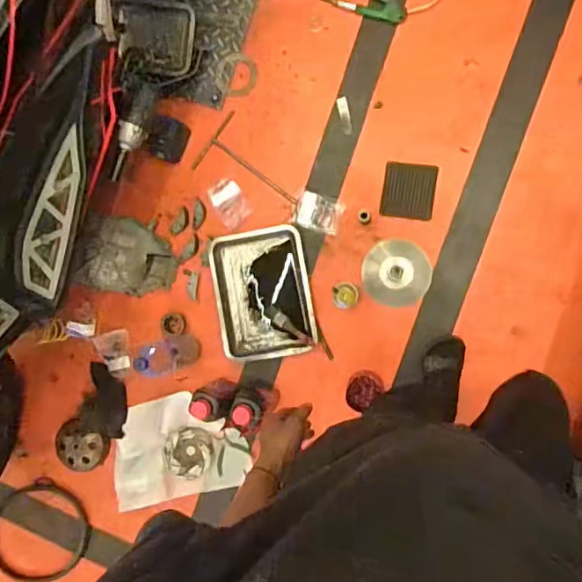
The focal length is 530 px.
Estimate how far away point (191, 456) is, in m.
1.492
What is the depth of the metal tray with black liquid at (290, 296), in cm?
145.4
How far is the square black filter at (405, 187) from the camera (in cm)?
138.6
